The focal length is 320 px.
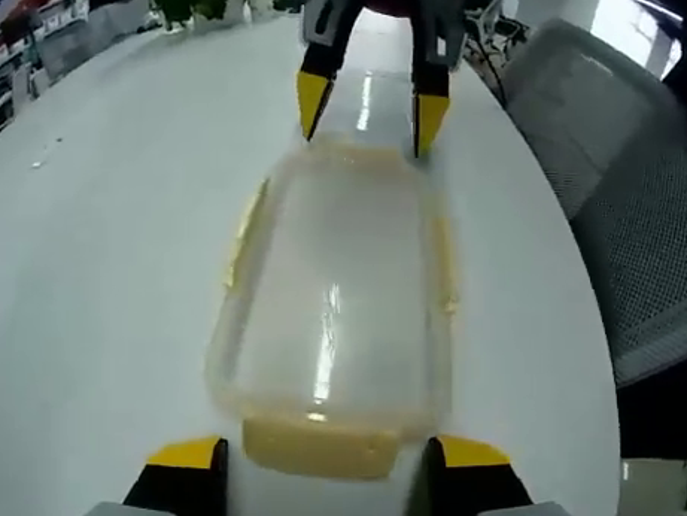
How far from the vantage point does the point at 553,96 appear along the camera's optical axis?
11.86 inches

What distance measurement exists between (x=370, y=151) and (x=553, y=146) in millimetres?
237

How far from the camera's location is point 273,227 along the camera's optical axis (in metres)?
0.185

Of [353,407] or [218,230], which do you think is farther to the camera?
[218,230]

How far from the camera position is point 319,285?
0.531 feet

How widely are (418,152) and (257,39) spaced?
50.4 cm

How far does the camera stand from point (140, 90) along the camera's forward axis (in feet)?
1.177

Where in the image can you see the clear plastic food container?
[330,312]

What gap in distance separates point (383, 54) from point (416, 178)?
1.125 feet

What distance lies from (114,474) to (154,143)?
274 mm

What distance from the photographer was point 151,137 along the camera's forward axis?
25.8cm

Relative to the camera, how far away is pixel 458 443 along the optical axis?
0.298 ft

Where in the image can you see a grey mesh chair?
(672,237)

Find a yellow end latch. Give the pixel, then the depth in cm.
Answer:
(319, 443), 10.7 cm

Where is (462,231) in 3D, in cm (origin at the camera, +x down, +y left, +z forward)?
(-1.8, -7.6, 19.1)

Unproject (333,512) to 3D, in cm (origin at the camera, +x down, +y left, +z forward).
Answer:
(10.1, 0.4, 9.6)

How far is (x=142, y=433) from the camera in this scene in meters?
0.108

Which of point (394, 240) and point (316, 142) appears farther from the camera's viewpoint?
point (316, 142)

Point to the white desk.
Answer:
(69, 275)

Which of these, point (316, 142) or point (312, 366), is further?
point (316, 142)

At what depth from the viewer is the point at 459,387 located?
0.131 meters

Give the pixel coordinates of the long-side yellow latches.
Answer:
(237, 237)
